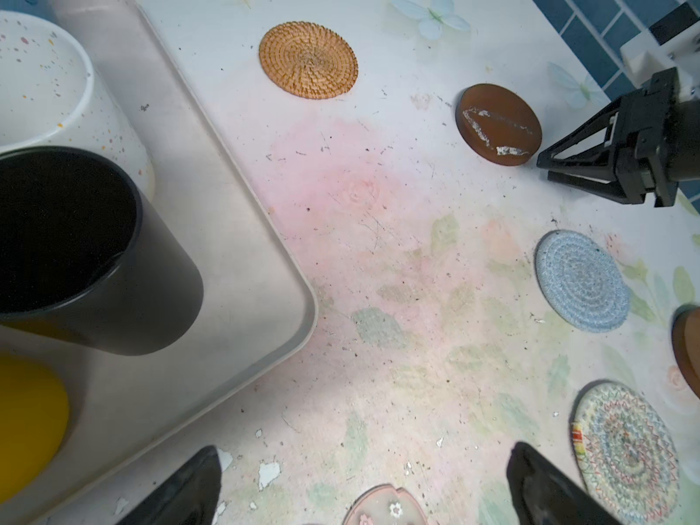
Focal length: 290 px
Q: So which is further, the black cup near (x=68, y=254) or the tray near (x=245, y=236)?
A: The tray
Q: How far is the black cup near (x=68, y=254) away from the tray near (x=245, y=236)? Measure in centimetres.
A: 10.9 cm
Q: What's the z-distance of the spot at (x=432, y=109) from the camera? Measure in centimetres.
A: 36.1 cm
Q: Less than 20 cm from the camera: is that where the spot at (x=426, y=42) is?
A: No
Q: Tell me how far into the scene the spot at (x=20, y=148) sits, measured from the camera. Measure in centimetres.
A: 15.3 cm
